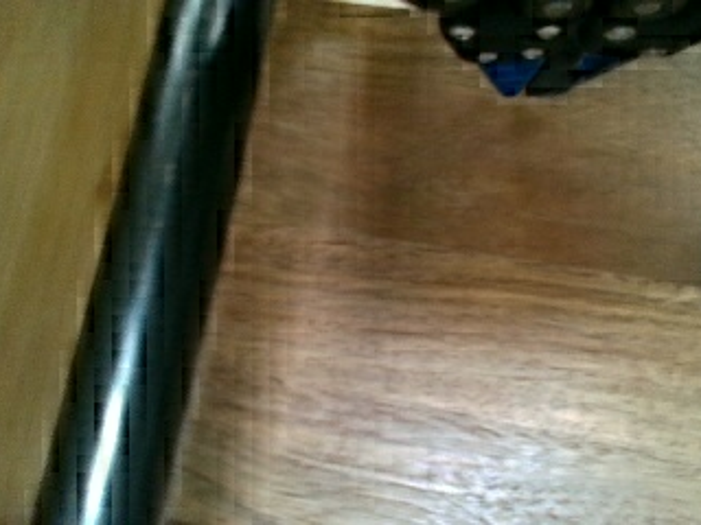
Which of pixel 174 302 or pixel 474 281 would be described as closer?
pixel 174 302

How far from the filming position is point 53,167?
174mm

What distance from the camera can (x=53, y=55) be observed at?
168 millimetres

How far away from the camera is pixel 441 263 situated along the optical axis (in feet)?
0.617

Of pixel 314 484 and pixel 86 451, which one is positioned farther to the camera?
pixel 314 484

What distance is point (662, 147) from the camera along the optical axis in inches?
7.26

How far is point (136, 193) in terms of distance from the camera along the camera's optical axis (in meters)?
0.130

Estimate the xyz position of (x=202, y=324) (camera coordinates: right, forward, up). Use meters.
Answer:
(-0.028, 0.132, -0.012)

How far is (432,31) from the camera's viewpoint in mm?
203

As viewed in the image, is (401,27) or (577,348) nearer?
(577,348)

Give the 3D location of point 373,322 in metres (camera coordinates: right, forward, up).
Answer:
(0.006, 0.188, -0.017)

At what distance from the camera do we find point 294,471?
0.600ft

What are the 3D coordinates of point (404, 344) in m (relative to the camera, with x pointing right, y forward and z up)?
(0.015, 0.185, -0.023)

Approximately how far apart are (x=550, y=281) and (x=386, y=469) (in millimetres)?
67

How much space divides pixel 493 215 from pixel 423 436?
0.209 feet

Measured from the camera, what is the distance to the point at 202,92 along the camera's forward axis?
133mm

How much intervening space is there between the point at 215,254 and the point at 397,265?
0.227 ft

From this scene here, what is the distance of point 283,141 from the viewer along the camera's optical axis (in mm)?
204

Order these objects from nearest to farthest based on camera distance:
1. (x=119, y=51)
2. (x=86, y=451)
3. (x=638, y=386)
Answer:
(x=86, y=451), (x=638, y=386), (x=119, y=51)

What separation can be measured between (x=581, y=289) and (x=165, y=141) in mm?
114

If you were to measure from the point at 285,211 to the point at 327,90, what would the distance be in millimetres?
39

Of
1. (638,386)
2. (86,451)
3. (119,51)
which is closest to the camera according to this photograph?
(86,451)

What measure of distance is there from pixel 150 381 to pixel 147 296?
0.015 m
